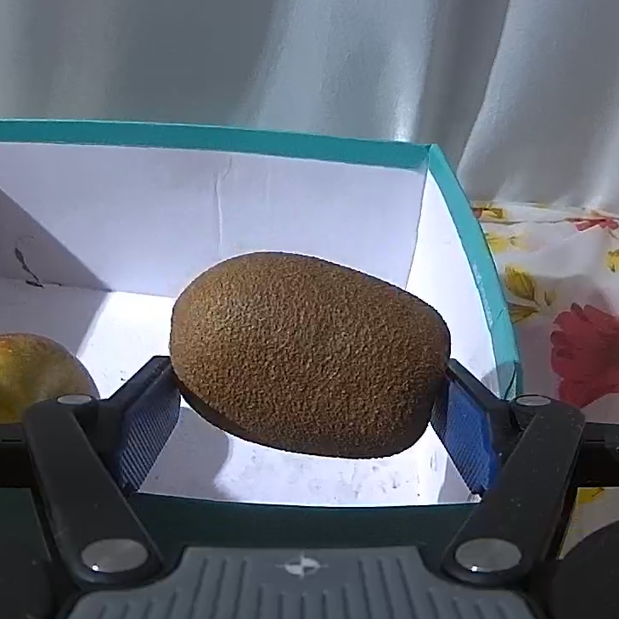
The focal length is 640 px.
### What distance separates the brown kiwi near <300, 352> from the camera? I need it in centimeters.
12.0

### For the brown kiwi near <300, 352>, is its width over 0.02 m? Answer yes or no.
Yes.

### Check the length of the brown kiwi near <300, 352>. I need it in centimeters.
5.7

